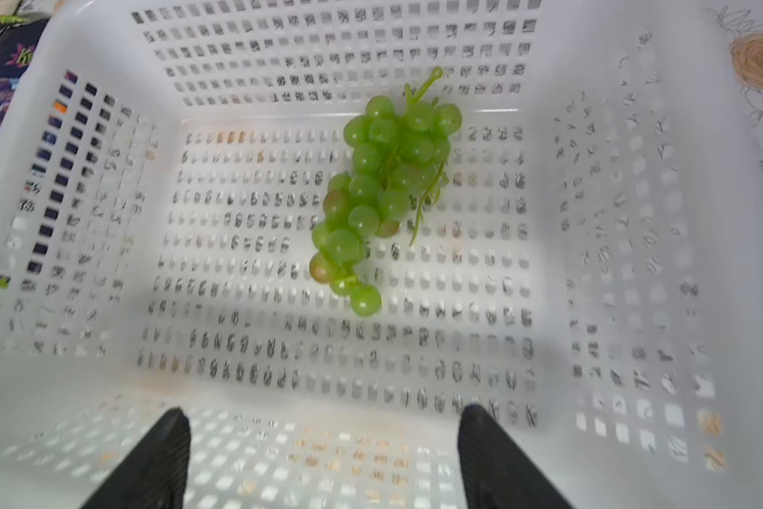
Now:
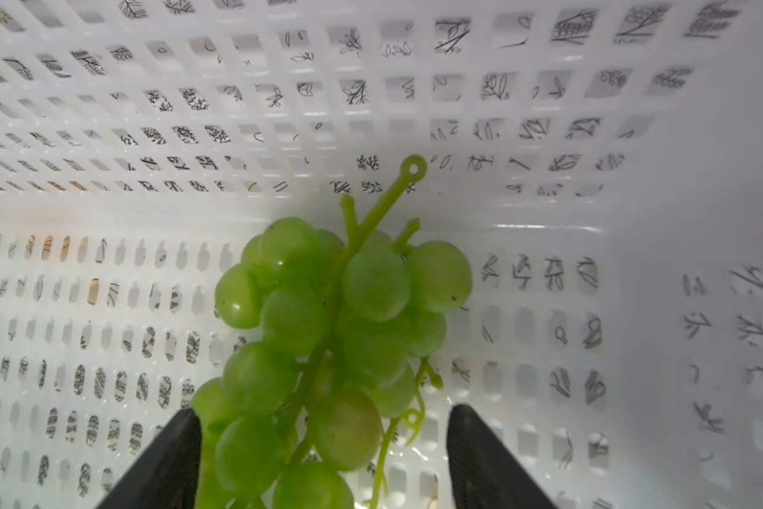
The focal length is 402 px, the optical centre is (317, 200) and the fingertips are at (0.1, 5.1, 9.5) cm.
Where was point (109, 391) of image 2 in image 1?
[271, 202]
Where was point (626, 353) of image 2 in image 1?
[535, 165]
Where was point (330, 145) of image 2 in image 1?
[385, 65]
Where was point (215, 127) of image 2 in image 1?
[339, 54]
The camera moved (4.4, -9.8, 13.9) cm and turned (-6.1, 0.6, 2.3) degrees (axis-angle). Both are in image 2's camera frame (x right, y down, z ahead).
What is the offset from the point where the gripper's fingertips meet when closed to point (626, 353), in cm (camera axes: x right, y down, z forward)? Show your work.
Same point in image 1: (535, 165)
Lens distortion: small
With the camera's turn undone = (535, 165) rotated by (6.1, -0.6, -2.3) degrees = (531, 113)
Shift in y = 113 − 353 = -240 px
Pixels from centre = 113 − 200 = -87 px
Depth = (focal length × move down − pixels from centre × move ahead) ÷ shift = (402 × (-9.8) − (-87) × 13.9) ÷ (-240) = (-3939.6 − (-1209.3)) ÷ (-240) = -2730.3 ÷ (-240) = 11.4 cm
Right of the camera ≈ 8.7 cm
Down from the camera ≈ 4.1 cm
From the fingertips = (right, down, depth) − fingertips = (8.7, 4.1, 11.4) − (0.1, 5.1, 9.5) = (8.6, -1.0, 1.9) cm
Is that point where the fingertips would close? no
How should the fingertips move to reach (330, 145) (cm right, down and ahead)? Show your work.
Same point in image 1: (385, 65)
Lens distortion: small, but non-square pixels can throw off triangulation
Estimated depth ≈ 11.6 cm
Right of the camera = (x − centre x) × depth ÷ focal length = (330 − 317) × 11.6 ÷ 402 = 0.4 cm
Down from the camera = (y − centre y) × depth ÷ focal length = (145 − 200) × 11.6 ÷ 402 = -1.6 cm
From the fingertips = (right, down, depth) − fingertips = (0.4, -1.6, 11.6) − (0.1, 5.1, 9.5) = (0.3, -6.7, 2.1) cm
Is that point where the fingertips would close? no
